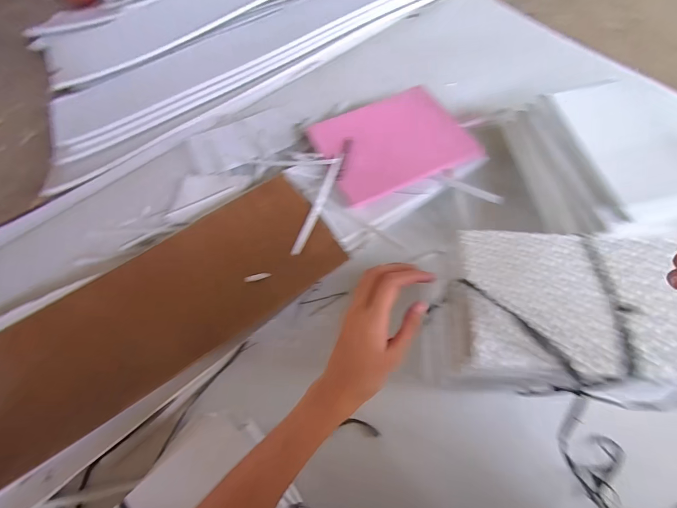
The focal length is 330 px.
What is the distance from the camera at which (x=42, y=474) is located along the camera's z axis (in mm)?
465

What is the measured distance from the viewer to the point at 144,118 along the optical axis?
0.894m

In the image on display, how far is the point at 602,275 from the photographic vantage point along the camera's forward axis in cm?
35.4

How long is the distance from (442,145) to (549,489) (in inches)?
22.62

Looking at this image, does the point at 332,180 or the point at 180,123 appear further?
the point at 180,123

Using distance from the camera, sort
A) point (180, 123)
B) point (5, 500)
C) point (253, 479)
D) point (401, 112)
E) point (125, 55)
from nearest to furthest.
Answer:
point (253, 479) → point (5, 500) → point (401, 112) → point (180, 123) → point (125, 55)

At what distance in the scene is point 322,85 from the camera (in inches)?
31.96

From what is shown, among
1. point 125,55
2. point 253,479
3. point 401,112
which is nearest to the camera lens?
point 253,479

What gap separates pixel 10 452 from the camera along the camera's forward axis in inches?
18.38

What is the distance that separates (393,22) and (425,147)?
0.500 metres

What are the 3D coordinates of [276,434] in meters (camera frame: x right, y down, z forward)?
(-0.055, 0.161, 0.297)

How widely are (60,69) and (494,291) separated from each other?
123.0 cm

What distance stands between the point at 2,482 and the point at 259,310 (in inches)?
16.07

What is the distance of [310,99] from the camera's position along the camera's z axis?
0.789 m

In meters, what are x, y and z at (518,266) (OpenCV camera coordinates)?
(0.196, 0.014, 0.363)

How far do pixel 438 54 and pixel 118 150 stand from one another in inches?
32.39

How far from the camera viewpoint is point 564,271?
356 millimetres

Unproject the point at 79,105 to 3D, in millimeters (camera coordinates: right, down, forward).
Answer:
(-703, -402, 909)

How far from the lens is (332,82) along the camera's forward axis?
821 millimetres

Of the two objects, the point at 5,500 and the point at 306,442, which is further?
the point at 5,500

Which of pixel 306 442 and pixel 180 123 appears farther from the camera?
pixel 180 123

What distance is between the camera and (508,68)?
798 millimetres

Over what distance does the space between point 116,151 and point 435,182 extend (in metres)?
0.741
